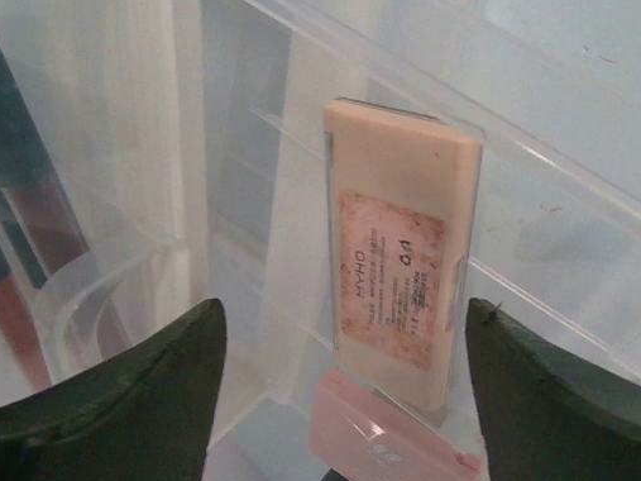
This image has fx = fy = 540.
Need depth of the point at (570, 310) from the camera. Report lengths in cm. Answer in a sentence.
The point at (570, 310) has a depth from the camera of 23.4cm.
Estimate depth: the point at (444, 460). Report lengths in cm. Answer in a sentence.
The camera sees the point at (444, 460) at a depth of 19.4cm.
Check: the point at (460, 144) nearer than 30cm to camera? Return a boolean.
True
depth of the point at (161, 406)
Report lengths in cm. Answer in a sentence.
The distance between the lens and the point at (161, 406) is 9.9cm.
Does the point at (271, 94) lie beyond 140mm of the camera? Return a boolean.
True
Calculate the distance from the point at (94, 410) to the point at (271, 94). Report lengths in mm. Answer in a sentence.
The Euclidean distance from the point at (94, 410) to the point at (271, 94) measures 226mm.
